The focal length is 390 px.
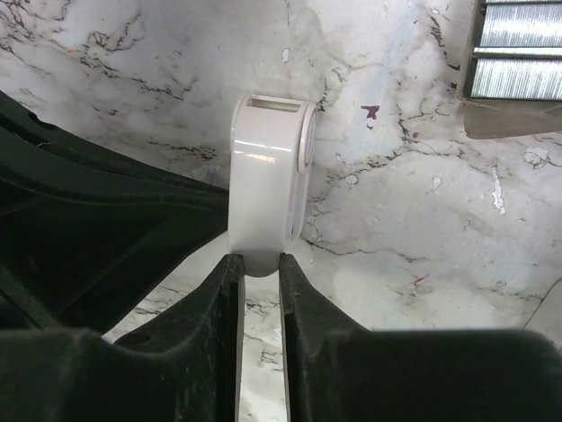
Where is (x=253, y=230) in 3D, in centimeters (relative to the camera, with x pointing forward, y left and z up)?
(14.0, 1.0, -0.7)

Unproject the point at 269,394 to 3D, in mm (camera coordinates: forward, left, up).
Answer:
(225, 7, -106)

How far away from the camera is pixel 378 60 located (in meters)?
0.14

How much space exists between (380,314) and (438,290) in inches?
1.15

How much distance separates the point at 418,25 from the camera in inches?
5.23

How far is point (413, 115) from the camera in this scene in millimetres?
146

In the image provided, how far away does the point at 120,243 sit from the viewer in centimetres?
13.2

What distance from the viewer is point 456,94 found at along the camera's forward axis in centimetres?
13.8

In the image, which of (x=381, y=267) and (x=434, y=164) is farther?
(x=381, y=267)

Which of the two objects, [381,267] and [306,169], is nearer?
[306,169]

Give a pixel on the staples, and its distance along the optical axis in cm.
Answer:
[545,61], 12.4 cm

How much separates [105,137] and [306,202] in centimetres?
9.6

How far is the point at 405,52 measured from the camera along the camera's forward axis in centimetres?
13.7

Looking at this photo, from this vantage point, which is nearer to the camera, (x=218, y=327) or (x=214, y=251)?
(x=218, y=327)

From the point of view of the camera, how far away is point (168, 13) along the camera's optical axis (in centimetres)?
14.7

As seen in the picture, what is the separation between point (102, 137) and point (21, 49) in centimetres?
4.9

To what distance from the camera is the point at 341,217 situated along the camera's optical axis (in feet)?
0.55

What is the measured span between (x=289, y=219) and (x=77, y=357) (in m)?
0.11
